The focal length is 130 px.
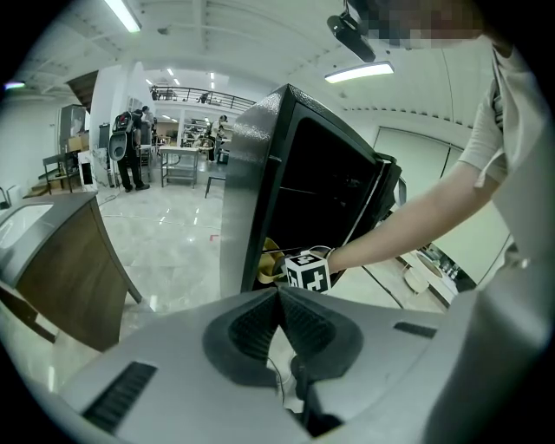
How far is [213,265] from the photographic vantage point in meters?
1.078

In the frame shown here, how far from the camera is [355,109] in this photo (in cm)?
263.5

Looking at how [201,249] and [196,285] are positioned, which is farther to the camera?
[201,249]

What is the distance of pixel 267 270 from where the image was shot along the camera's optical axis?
405 millimetres

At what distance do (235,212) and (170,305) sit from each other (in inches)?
36.49

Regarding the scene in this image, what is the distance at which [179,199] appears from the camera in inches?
73.86

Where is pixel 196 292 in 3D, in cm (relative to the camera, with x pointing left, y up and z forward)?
(60.0, -53.1, 81.9)

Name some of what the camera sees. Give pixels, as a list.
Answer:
- fridge (286, 182)
- container (270, 258)

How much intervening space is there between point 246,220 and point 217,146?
4128 mm

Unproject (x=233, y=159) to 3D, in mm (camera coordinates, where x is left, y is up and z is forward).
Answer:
(129, 186, 361)

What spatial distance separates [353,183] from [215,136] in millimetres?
4432

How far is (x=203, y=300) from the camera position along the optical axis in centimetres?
79.0

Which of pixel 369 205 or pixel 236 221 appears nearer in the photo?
pixel 236 221

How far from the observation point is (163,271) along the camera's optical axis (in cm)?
84.3

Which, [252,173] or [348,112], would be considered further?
[348,112]

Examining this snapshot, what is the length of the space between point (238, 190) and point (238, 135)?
0.562 ft

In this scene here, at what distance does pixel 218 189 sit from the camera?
8.601ft

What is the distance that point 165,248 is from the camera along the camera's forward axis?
1.039 m
